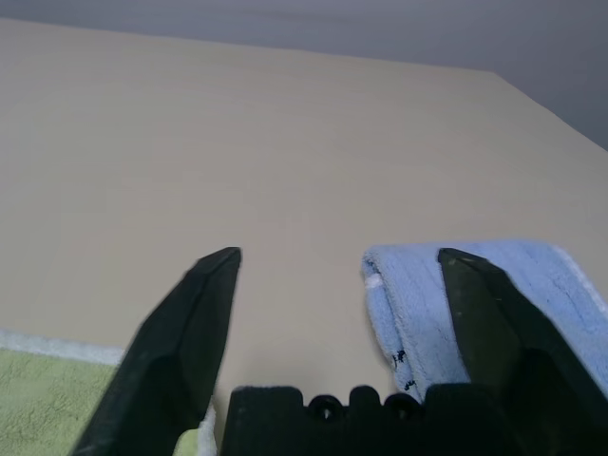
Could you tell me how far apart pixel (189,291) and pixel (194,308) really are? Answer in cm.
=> 0.7 centimetres
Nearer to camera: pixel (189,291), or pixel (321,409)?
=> pixel (321,409)
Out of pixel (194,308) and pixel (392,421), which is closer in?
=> pixel (392,421)
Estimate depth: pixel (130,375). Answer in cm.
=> 7.0 centimetres
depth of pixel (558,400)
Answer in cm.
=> 7.0 centimetres
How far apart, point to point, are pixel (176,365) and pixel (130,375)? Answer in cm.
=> 0.9 centimetres
